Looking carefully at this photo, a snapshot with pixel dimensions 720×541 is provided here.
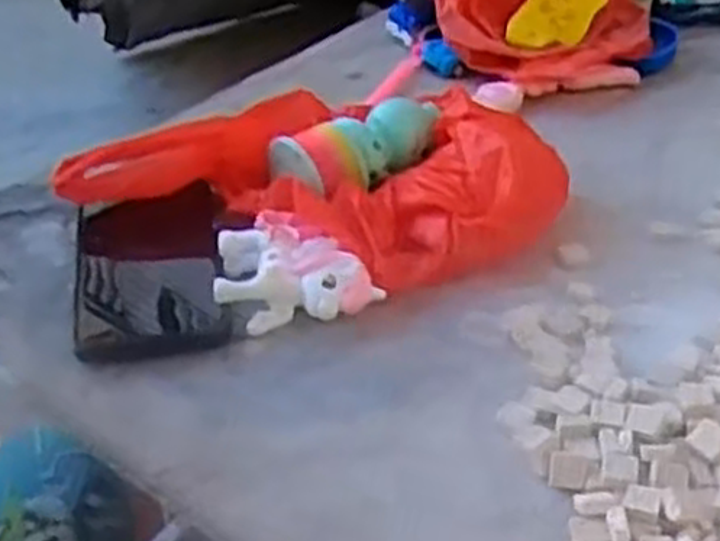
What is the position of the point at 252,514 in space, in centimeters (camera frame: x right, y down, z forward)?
(-4.7, 10.6, 47.7)

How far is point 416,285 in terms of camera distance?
0.588 meters

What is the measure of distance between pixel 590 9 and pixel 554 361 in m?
0.369

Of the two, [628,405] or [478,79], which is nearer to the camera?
[628,405]

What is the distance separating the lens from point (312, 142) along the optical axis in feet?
2.045

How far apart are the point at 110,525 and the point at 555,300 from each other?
445 mm

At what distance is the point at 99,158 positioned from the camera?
0.632 metres

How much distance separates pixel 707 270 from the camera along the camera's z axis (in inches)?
23.36

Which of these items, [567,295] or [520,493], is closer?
[520,493]

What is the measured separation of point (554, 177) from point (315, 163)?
136 millimetres

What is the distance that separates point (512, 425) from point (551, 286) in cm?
11.2

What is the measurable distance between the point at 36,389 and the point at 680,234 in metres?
0.362

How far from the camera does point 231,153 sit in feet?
2.136

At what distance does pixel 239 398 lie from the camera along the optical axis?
53.1 centimetres

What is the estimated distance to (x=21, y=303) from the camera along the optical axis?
1.907 feet

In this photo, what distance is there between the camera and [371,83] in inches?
31.34

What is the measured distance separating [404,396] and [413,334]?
45 millimetres

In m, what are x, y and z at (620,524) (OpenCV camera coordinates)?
(0.109, 0.106, 0.452)

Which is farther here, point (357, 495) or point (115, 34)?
point (115, 34)

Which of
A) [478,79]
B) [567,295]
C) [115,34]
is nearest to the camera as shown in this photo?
[567,295]

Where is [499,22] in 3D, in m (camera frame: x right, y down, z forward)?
(0.102, -0.181, 0.794)

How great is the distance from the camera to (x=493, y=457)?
493 mm

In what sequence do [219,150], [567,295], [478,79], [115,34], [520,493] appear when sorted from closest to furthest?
[520,493], [567,295], [219,150], [478,79], [115,34]
